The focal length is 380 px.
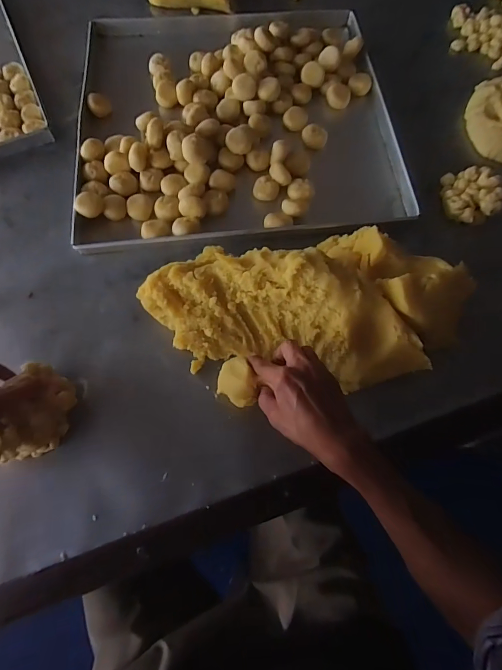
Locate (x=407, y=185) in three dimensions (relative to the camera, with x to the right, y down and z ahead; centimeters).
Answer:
(24.0, -23.0, 58.9)

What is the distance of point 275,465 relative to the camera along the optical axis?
451 millimetres

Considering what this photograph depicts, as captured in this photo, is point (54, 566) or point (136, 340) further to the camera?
point (136, 340)

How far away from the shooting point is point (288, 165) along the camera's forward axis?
2.055 feet

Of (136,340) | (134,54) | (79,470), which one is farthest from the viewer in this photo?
(134,54)

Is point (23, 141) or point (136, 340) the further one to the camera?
point (23, 141)

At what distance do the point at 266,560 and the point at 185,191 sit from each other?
55.3 cm

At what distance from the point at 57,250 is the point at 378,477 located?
0.53 metres

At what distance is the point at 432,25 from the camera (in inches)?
29.58

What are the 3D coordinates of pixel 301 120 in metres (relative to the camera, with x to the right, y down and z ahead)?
(0.085, -0.361, 0.644)

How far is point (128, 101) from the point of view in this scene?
693 mm

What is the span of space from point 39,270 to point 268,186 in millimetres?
364

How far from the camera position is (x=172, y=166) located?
61.1 centimetres

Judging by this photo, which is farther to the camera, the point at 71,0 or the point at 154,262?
the point at 71,0

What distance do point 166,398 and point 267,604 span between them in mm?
297

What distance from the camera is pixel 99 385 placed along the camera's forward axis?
499 mm

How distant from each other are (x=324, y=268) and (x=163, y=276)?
0.20 metres

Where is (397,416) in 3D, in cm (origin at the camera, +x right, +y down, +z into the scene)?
(18.5, 10.3, 48.2)

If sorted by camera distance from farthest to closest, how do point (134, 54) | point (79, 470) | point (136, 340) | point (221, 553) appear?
point (134, 54) > point (221, 553) > point (136, 340) > point (79, 470)

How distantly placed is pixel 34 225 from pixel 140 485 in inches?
16.84

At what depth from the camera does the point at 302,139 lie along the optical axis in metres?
0.65

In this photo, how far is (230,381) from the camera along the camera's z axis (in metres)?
0.46

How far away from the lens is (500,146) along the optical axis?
2.024 feet
